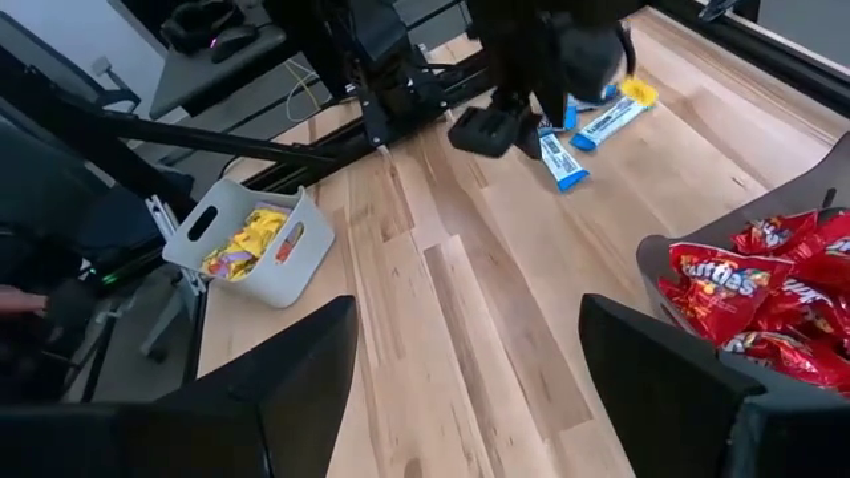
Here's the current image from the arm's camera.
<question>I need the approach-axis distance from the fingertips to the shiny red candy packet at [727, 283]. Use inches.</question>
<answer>6.3</answer>
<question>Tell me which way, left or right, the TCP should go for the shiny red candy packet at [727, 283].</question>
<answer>right</answer>
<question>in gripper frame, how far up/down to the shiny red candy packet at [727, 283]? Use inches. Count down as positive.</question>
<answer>2.8</answer>
